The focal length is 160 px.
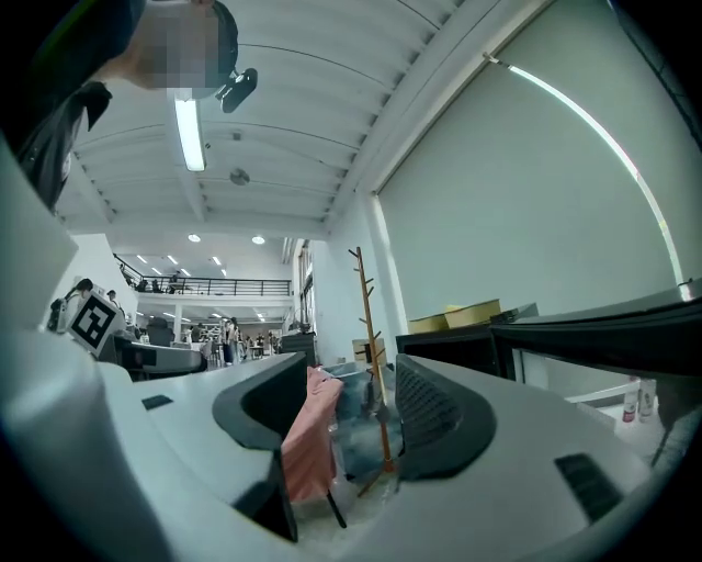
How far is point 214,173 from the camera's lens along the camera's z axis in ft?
4.591

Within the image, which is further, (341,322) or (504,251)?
(341,322)

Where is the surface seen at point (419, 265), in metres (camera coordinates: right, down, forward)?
(0.529, -0.095, 1.254)

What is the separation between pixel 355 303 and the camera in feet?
5.962

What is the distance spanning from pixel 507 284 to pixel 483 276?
0.483ft

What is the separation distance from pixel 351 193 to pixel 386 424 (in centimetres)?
225.1

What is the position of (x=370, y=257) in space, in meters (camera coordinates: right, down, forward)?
(0.167, -0.187, 1.555)

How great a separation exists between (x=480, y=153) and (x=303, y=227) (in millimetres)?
2397

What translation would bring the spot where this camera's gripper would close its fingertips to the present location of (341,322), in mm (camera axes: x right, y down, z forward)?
(-139, 549, 2054)

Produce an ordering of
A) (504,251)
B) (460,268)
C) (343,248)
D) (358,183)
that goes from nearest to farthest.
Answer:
(504,251) → (460,268) → (358,183) → (343,248)

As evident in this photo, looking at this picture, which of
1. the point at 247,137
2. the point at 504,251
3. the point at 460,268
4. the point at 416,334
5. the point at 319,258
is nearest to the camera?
the point at 416,334

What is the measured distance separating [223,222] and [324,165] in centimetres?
166.5

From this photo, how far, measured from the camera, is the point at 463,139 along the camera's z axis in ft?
2.665

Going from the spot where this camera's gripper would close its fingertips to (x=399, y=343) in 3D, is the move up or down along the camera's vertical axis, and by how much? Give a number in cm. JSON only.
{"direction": "down", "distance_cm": 16.6}

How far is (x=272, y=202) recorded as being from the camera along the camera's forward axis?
2.083m

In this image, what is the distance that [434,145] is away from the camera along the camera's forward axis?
1.031 metres

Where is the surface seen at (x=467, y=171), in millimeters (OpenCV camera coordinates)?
(746, -683, 838)

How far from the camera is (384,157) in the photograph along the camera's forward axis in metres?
1.414

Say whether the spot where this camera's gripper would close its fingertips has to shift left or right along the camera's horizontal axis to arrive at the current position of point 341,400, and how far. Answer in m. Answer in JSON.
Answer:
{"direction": "left", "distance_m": 0.063}

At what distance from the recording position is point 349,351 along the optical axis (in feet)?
6.316

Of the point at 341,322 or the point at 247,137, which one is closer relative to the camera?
the point at 247,137

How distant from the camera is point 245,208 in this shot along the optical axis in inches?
80.97

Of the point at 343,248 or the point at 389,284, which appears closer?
the point at 389,284

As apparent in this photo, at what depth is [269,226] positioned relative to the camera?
2.286 m

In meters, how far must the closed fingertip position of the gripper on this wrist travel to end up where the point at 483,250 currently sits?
1.058

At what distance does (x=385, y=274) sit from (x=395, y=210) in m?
0.641

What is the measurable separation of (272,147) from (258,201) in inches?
34.00
